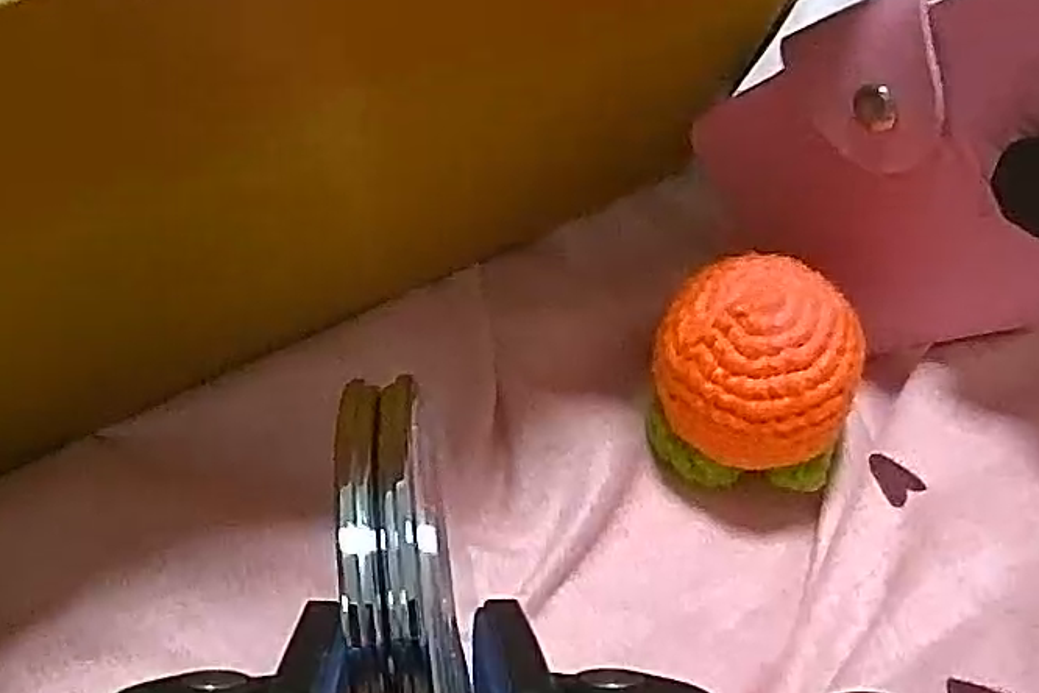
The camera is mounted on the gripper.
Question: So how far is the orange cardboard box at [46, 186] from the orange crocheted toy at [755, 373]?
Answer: ~13.1 cm

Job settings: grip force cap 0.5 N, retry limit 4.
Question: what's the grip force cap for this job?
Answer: The grip force cap is 0.5 N.

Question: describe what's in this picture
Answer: A gripper is at the bottom edge with shiny rounded pieces between its jaws, over pink cloth with an orange crocheted item with green parts, a pink flap with a metal snap, and a large yellow-brown surface behind.

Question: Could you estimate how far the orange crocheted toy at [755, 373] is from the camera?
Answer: ~21.1 cm

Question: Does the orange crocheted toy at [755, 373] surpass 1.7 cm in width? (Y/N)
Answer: Y

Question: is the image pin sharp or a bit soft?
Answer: It's a bit soft, with fine detail smeared in places.

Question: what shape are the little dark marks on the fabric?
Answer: The dark mark in clear view is heart-shaped.

